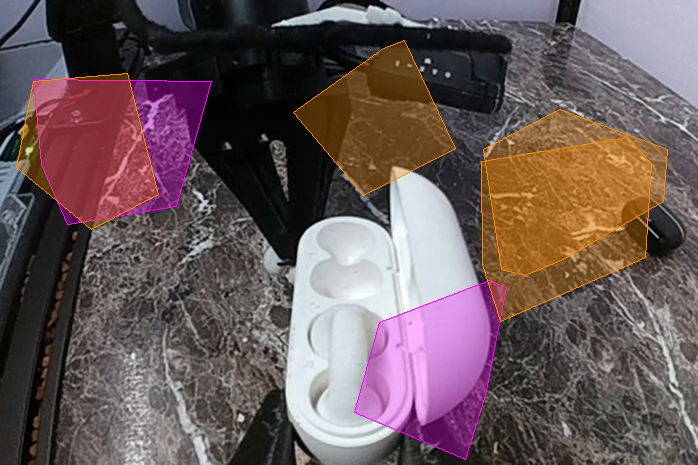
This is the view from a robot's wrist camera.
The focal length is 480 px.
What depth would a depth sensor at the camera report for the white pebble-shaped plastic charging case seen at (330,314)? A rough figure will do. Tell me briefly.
Somewhere near 4 inches.

